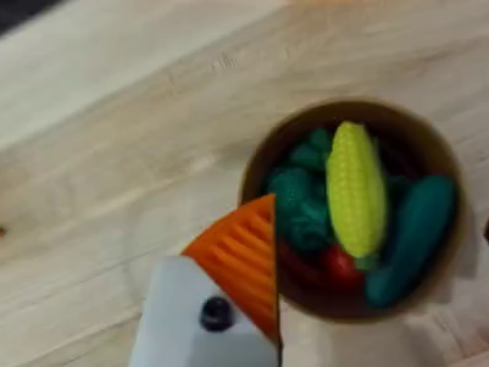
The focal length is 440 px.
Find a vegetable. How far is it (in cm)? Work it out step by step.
Location: (426, 207)
Edges: (377, 306), (442, 176)
Size in pixels = √((442 − 377)² + (306 − 176)²) = 145 px
Real size ≈ 8.7 cm
Depth = focal length × real size ÷ size in pixels = 440 × 8.7 ÷ 145 = 26.4 cm
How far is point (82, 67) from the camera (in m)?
0.41
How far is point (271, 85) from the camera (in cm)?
39.1
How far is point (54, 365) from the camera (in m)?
0.39
